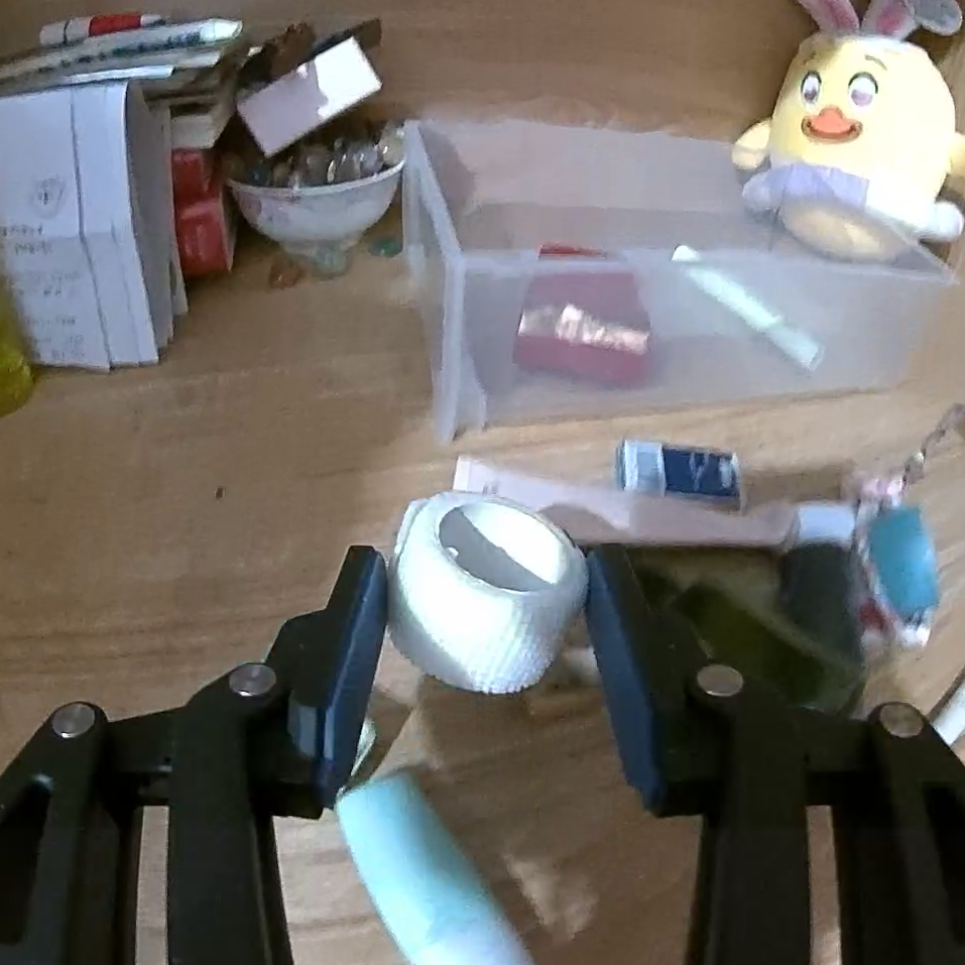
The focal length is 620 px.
Question: Tell me the distance from the viewpoint to the pale blue tube at column 440, row 913.
A: 103 millimetres
B: 58 millimetres
C: 33 millimetres
D: 183 millimetres
Answer: A: 103 millimetres

Question: the white tape roll at column 463, row 617, width
A: 8 millimetres
B: 34 millimetres
C: 17 millimetres
D: 4 millimetres
Answer: B: 34 millimetres

